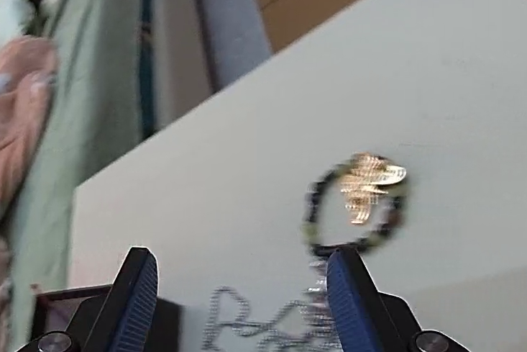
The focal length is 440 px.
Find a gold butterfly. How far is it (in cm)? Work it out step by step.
Position in the image: (361, 185)
Endpoints: (346, 204), (386, 159)
Span in the image = sqrt((386 - 346)^2 + (204 - 159)^2) = 60 px
True span: about 3.5 cm
Depth = focal length * true span / span in the image = 440 * 3.5 / 60 = 25.7 cm
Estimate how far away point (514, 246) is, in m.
0.180
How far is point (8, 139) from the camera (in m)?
0.626
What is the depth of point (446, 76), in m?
0.247
